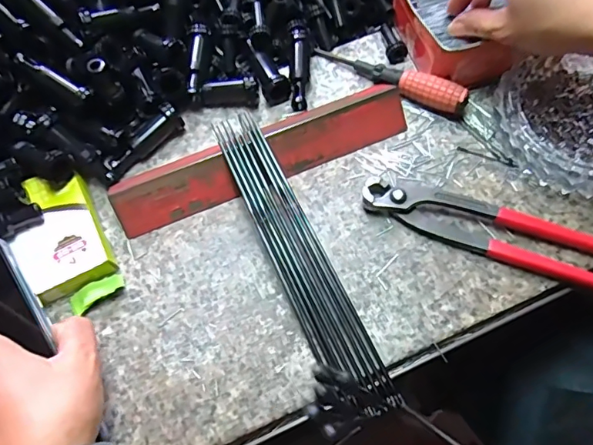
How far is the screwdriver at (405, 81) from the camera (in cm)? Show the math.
Edges: (313, 49), (466, 104)
Physical size across the line of sight ≈ 13.1 cm
Size in the image = sqrt((466 - 313)^2 + (104 - 49)^2) = 163 px
Focal length ≈ 490 px
Depth = focal length * physical size / size in the image = 490 * 13.1 / 163 = 39.4 cm
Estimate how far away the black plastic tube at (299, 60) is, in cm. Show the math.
Edges: (298, 19), (301, 111)
Physical size across the line of sight ≈ 7.7 cm
Size in the image = sqrt((301 - 298)^2 + (111 - 19)^2) = 92 px
Depth = focal length * physical size / size in the image = 490 * 7.7 / 92 = 41.0 cm
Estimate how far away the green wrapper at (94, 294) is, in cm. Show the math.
Edges: (71, 309), (122, 275)
Physical size across the line of sight ≈ 4.3 cm
Size in the image = sqrt((122 - 71)^2 + (309 - 275)^2) = 61 px
Depth = focal length * physical size / size in the image = 490 * 4.3 / 61 = 34.5 cm
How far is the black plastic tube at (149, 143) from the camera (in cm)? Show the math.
Edges: (104, 174), (181, 116)
Physical size across the line of sight ≈ 7.5 cm
Size in the image = sqrt((181 - 104)^2 + (174 - 116)^2) = 96 px
Depth = focal length * physical size / size in the image = 490 * 7.5 / 96 = 38.3 cm
